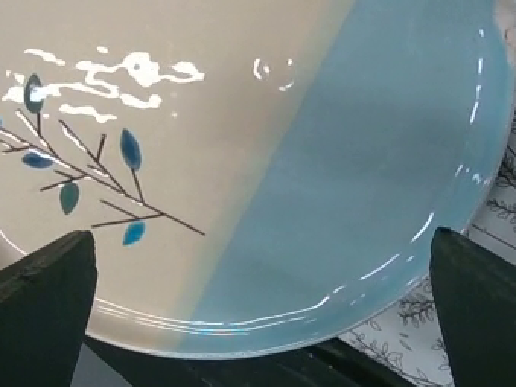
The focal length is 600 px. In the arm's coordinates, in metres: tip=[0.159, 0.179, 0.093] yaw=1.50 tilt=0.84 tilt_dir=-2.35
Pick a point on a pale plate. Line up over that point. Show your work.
Pale plate: at (235, 2)
Going straight down, the gripper lands at: (373, 181)
Gap right in the picture ~ -0.042 m
Gap up in the picture ~ 0.052 m
Picture right, in the arm's axes = (cos(yaw), sin(yaw)) = (cos(1.50), sin(1.50)) = (0.071, 0.997)
Picture up, in the arm's axes = (-sin(yaw), cos(yaw)) = (-0.997, 0.071)
Move = gap right * picture right + gap up * picture up = -0.042 * (0.071, 0.997) + 0.052 * (-0.997, 0.071) = (-0.055, -0.038) m
Goal = tip + move = (0.159, 0.179) + (-0.055, -0.038) = (0.104, 0.141) m
Length of the move = sqrt((-0.055)**2 + (-0.038)**2) = 0.067 m
Lined up before the move (within 0.02 m)? 0.067 >= 0.02, so no
